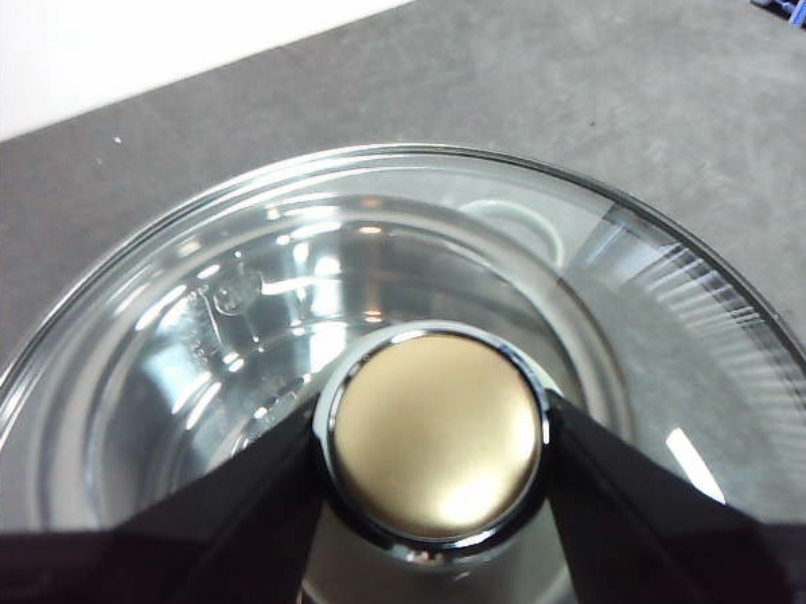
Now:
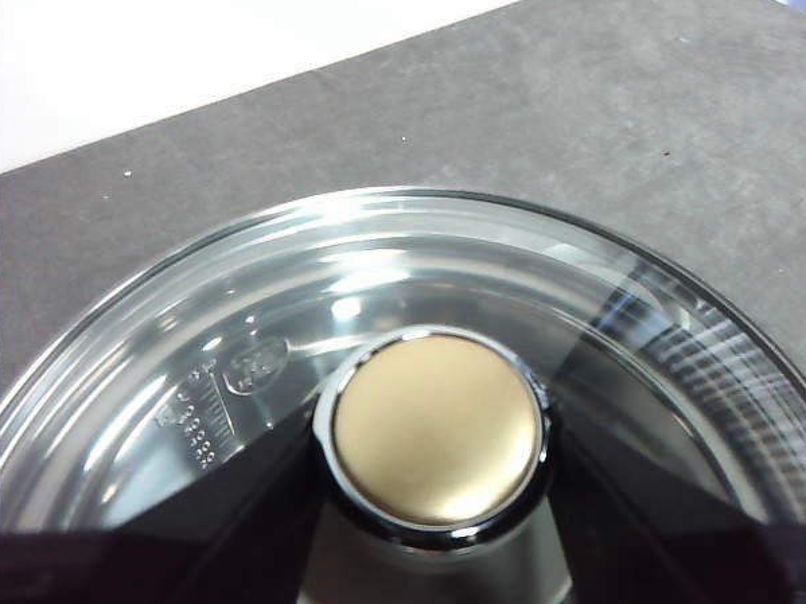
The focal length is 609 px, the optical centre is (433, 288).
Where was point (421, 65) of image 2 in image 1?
[380, 41]
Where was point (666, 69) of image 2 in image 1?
[599, 47]
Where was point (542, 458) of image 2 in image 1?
moved
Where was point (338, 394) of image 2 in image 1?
moved
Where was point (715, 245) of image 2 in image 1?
hidden
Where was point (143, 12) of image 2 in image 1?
out of view
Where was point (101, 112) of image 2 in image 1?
[91, 85]
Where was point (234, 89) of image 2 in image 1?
[210, 63]
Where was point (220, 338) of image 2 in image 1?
[213, 260]
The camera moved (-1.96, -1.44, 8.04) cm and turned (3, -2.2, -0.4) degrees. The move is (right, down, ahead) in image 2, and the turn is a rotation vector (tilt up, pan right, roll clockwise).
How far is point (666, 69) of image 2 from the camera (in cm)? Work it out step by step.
Same point in image 1: (599, 47)
Lens distortion: small
Without the rotation = (599, 47) rotated by (-3, 2.2, 0.4) degrees = (623, 82)
Parallax in x = 623 − 666 = -43 px
Pixels from centre = 623 − 433 = 190 px
Depth = (focal length × move right − pixels from centre × move ahead) / parallax = (609 × (-1.96) − 190 × 8.04) / (-43) = (-1193.64 − 1527.6) / (-43) = -2721.24 / (-43) = 63.3 cm
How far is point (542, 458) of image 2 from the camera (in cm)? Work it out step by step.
Same point in image 1: it moved, so can't triangulate
Depth by eye ≈ 10.3 cm
